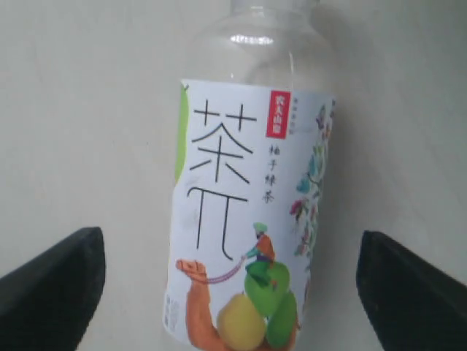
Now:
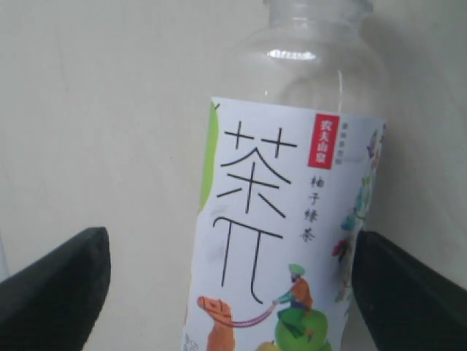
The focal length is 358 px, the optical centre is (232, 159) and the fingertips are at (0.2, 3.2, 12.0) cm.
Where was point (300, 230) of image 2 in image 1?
[262, 193]
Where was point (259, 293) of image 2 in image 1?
[229, 251]
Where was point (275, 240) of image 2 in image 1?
[241, 203]
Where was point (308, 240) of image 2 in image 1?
[269, 201]
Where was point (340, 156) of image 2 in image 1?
[292, 127]
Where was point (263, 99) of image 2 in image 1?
[227, 79]
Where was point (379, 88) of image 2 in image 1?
[328, 69]
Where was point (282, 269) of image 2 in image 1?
[248, 228]
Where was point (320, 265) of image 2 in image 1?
[280, 223]
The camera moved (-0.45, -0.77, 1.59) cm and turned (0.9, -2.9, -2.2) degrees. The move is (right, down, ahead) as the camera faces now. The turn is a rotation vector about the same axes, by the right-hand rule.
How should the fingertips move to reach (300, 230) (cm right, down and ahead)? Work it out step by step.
In image 1: (262, 193)
Lens distortion: small
Without the rotation = (262, 193) rotated by (-0.9, 2.9, 2.2) degrees = (279, 200)
Disparity in y = 200 - 230 = -30 px
Pixels from centre = 200 - 159 = 41 px
Depth = (focal length · move down - pixels from centre · move ahead) / disparity = (358 · (-0.77) - 41 · 1.59) / (-30) = (-275.66 - 65.19) / (-30) = -340.85 / (-30) = 11.4 cm
Right of the camera = (x - centre x) · depth / focal length = (300 - 232) · 11.4 / 358 = 2.2 cm
Down from the camera = (y - centre y) · depth / focal length = (230 - 159) · 11.4 / 358 = 2.3 cm
Offset = (right, down, depth) - fingertips = (2.2, 2.3, 11.4) - (0.2, 3.2, 12.0) = (2.0, -0.9, -0.6) cm
Between the fingers? maybe
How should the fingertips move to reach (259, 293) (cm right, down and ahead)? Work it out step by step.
In image 1: (229, 251)
Lens distortion: small
Without the rotation = (229, 251) rotated by (-0.9, 2.9, 2.2) degrees = (243, 257)
Disparity in y = 257 - 293 = -36 px
Pixels from centre = 257 - 159 = 98 px
Depth = (focal length · move down - pixels from centre · move ahead) / disparity = (358 · (-0.77) - 98 · 1.59) / (-36) = (-275.66 - 155.82) / (-36) = -431.48 / (-36) = 12.0 cm
Right of the camera = (x - centre x) · depth / focal length = (259 - 232) · 12.0 / 358 = 0.9 cm
Down from the camera = (y - centre y) · depth / focal length = (293 - 159) · 12.0 / 358 = 4.5 cm
Offset = (right, down, depth) - fingertips = (0.9, 4.5, 12.0) - (0.2, 3.2, 12.0) = (0.7, 1.3, 0.0) cm
Between the fingers? maybe
